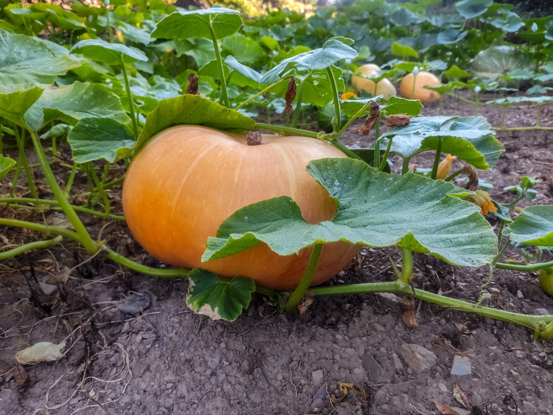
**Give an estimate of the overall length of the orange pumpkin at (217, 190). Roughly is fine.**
Approximately 32 centimeters.

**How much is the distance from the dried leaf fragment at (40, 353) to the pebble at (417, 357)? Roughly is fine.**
Approximately 48 centimeters.

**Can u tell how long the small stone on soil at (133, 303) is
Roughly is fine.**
Approximately 5 centimeters.

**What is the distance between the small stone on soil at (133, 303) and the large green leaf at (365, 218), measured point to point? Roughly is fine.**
Approximately 36 centimeters.

